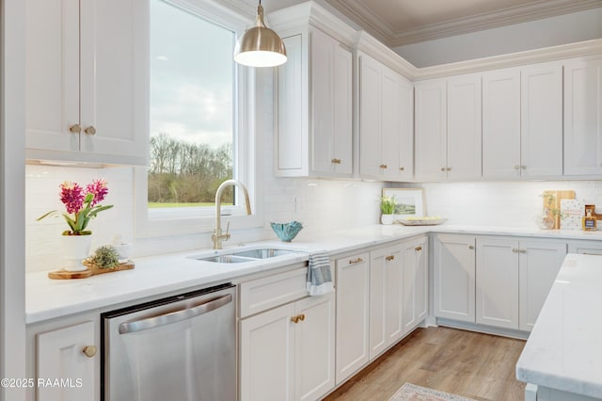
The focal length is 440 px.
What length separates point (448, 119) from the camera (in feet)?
14.8

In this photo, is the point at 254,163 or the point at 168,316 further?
the point at 254,163

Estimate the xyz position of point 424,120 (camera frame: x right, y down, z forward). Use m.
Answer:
(1.30, -0.83, 4.63)

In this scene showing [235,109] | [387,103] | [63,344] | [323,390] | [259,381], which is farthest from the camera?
[387,103]

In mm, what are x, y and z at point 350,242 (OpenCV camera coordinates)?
(334, 283, 2986)

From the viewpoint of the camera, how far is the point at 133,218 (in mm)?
2285

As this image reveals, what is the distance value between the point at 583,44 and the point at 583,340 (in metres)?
3.74

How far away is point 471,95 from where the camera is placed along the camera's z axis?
4.38m

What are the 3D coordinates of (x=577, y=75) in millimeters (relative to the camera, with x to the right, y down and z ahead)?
(2445, -1104, 3906)

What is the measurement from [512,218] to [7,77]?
14.5 feet

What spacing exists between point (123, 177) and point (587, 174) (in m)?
3.77

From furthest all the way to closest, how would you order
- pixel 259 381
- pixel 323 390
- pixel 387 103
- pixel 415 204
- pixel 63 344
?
pixel 415 204, pixel 387 103, pixel 323 390, pixel 259 381, pixel 63 344

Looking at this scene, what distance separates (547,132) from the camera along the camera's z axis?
4.02 m

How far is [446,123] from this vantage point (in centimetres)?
451

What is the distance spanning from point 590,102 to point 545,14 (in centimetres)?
107

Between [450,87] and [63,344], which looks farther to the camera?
[450,87]

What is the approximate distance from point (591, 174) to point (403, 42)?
2438mm

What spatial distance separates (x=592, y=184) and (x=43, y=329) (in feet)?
14.8

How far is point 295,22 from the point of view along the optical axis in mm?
3084

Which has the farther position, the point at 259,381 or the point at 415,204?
the point at 415,204

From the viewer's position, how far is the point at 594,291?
59.0 inches

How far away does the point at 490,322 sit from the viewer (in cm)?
400

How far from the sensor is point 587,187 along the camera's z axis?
4141 mm
